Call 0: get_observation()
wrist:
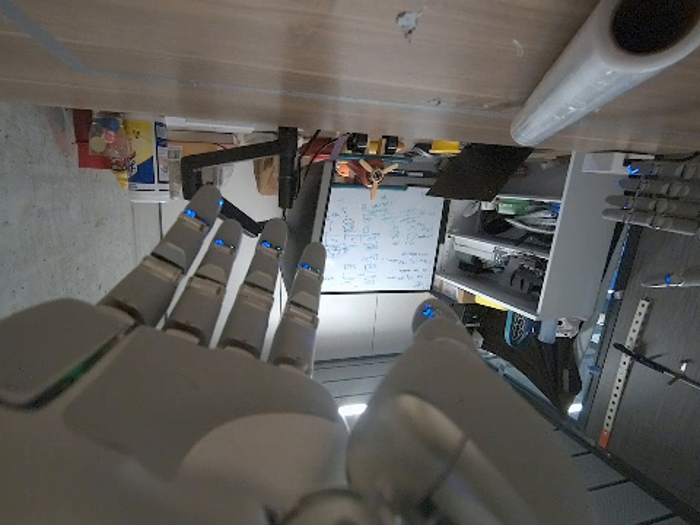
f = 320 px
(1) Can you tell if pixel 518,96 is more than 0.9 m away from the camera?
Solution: No.
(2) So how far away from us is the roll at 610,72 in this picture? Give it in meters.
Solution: 0.19 m from the camera.
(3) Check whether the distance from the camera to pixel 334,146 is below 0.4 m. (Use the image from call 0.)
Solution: No.
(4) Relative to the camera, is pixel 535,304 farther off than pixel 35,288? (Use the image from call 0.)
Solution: Yes.
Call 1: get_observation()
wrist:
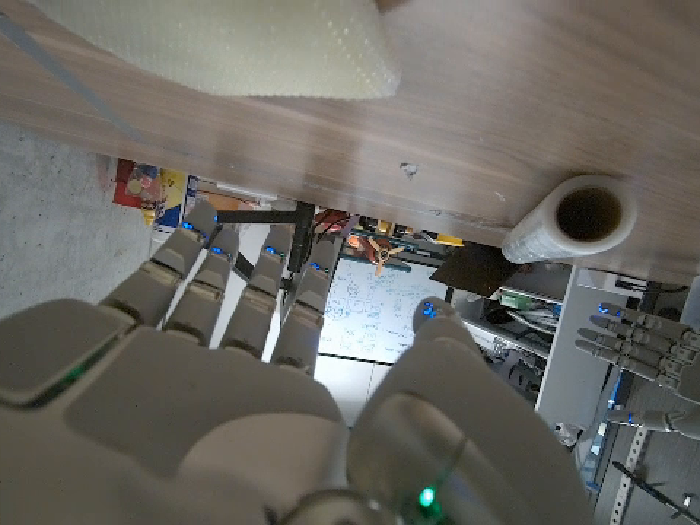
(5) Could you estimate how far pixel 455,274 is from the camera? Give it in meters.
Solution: I'd say 1.17 m.
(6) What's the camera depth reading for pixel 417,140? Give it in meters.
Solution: 0.22 m.
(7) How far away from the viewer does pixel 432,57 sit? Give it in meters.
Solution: That's 0.13 m.
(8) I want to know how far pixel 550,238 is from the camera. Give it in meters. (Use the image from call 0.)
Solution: Looks like 2.40 m.
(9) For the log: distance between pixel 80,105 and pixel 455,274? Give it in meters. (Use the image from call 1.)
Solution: Somewhere around 1.09 m.
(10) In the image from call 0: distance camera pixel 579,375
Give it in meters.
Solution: Pixel 579,375 sits about 2.52 m away.
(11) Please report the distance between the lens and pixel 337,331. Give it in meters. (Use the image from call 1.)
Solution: 2.55 m.
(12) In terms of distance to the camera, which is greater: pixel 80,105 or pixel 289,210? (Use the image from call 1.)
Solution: The farther one is pixel 289,210.
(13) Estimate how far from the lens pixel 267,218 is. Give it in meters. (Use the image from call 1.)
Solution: It's about 0.78 m away.
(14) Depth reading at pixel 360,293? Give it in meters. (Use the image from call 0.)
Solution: Estimated at 2.71 m.
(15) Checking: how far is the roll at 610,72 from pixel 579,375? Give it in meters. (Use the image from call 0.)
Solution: About 2.85 m.
